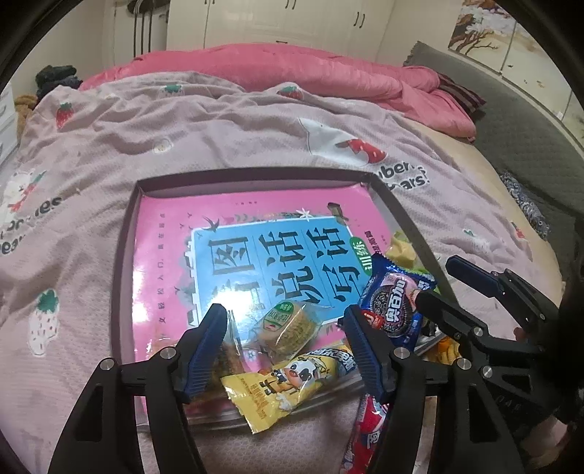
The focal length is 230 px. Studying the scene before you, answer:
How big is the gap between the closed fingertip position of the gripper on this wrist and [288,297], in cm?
5.4

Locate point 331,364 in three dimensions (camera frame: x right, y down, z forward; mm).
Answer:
(28, 72, 127)

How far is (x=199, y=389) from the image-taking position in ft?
0.229

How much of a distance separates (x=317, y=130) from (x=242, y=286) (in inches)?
10.78

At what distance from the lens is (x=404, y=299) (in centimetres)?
15.4

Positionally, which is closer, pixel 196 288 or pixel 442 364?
pixel 442 364

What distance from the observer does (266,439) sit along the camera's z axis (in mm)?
116

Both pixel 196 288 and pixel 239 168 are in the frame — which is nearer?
pixel 196 288

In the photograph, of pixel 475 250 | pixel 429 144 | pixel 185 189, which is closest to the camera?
pixel 185 189

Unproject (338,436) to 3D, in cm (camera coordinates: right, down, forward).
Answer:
(3.8, 14.1, 12.4)

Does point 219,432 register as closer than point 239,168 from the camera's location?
Yes

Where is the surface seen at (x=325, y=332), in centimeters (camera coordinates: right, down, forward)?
(3.1, 6.7, 17.2)

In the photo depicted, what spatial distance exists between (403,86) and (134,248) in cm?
108.9

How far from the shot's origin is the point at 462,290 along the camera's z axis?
22.0cm

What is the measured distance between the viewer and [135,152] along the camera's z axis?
9.83 inches

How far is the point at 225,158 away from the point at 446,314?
0.938 ft

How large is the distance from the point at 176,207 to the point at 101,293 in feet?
0.381

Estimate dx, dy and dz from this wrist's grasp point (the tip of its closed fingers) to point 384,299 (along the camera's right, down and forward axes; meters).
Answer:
(0.074, 0.003, 0.027)

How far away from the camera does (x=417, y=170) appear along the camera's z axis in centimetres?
32.0

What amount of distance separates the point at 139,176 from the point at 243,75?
0.409 metres

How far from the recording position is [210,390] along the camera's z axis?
109 millimetres

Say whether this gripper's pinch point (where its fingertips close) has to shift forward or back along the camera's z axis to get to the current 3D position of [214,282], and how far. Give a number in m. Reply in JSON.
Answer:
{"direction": "forward", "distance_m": 0.048}

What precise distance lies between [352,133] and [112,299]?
17.46 inches

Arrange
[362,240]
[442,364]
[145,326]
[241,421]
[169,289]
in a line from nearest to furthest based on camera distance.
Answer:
[442,364]
[241,421]
[145,326]
[169,289]
[362,240]

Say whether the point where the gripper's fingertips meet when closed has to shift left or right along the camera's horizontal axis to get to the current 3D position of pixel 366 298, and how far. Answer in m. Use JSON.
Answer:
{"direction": "right", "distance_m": 0.061}

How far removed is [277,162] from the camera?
0.293 m

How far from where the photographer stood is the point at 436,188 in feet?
1.048
